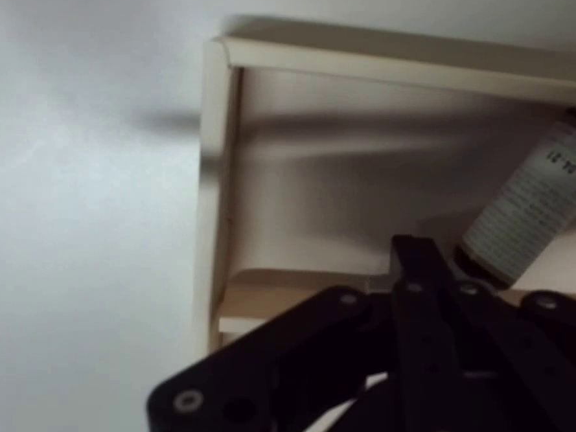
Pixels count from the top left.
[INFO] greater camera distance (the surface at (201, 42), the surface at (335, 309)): The surface at (201, 42).
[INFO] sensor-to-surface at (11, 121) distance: 15.9 centimeters.
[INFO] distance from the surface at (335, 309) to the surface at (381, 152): 6.8 centimeters.
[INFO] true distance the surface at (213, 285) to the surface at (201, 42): 7.7 centimeters.
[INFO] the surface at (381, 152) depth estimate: 16.1 centimeters.
